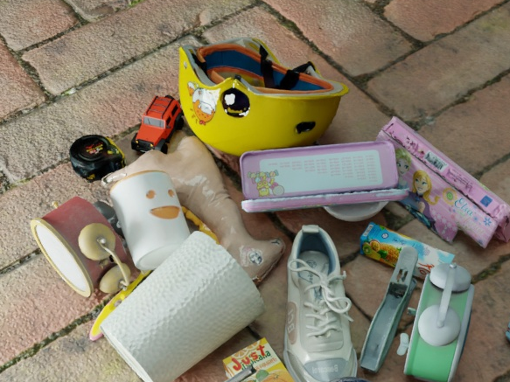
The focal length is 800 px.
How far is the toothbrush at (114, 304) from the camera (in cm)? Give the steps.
Edge pixels: (143, 271), (90, 340)
Real size across the line of sight ≈ 11.4 cm
Size in pixels = √((143 - 90)² + (340 - 271)²) = 87 px
Distance = focal length · real size / size in pixels = 800 · 11.4 / 87 = 104.8 cm
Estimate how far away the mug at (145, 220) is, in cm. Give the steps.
Edge pixels: (128, 175), (162, 263)
Real size across the line of sight ≈ 12.1 cm
Size in pixels = √((162 - 128)² + (263 - 175)²) = 94 px
Distance = focal length · real size / size in pixels = 800 · 12.1 / 94 = 103.0 cm
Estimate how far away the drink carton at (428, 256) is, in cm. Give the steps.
Edge pixels: (366, 227), (451, 262)
Real size across the line of sight ≈ 12.1 cm
Size in pixels = √((451 - 366)² + (262 - 227)²) = 92 px
Distance = focal length · real size / size in pixels = 800 · 12.1 / 92 = 105.2 cm
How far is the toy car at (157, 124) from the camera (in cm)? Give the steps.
Edge pixels: (171, 96), (138, 154)
Real size across the line of sight ≈ 9.9 cm
Size in pixels = √((171 - 138)² + (154 - 96)²) = 67 px
Distance = focal length · real size / size in pixels = 800 · 9.9 / 67 = 118.2 cm
